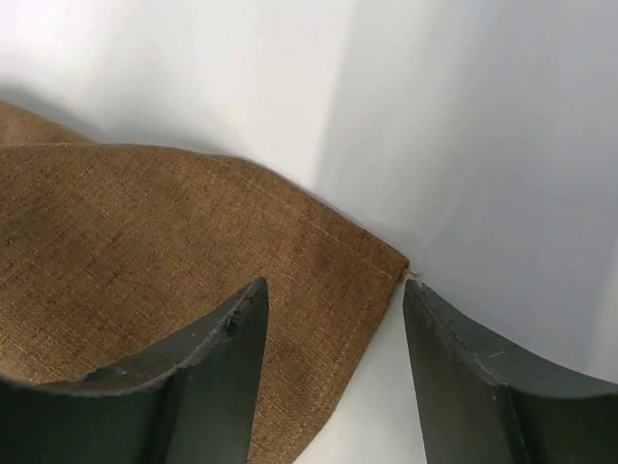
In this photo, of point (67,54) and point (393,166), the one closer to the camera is point (393,166).
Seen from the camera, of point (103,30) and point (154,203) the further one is point (103,30).
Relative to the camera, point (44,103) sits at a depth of 0.300 m.
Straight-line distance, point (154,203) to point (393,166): 0.096 m.
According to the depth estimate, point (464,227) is 0.145 m from the camera.
